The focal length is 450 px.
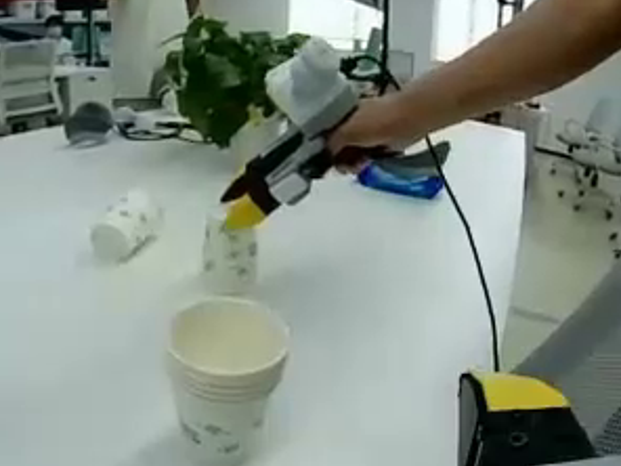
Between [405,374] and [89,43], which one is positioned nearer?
[405,374]

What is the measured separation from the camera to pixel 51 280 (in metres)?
0.437

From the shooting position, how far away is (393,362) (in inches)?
15.98

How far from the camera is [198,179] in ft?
2.658

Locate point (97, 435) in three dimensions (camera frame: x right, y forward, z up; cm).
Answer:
(-14.5, 27.5, -15.5)

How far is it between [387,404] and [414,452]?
55 millimetres

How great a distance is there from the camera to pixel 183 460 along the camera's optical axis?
10.84 inches

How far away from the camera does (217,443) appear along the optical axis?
258 millimetres

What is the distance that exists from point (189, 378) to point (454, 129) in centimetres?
158.4

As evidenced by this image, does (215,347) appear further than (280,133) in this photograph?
No

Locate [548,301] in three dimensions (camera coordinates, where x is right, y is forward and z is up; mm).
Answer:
(1299, 2126, -391)

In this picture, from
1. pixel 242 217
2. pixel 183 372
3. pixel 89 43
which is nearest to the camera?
pixel 183 372

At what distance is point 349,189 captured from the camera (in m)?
0.842

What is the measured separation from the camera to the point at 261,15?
221.35 inches

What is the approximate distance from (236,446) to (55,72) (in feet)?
10.898

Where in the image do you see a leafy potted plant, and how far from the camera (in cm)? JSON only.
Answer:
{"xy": [215, 74], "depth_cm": 76.2}

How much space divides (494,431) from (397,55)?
4.698m

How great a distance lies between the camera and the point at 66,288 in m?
0.431
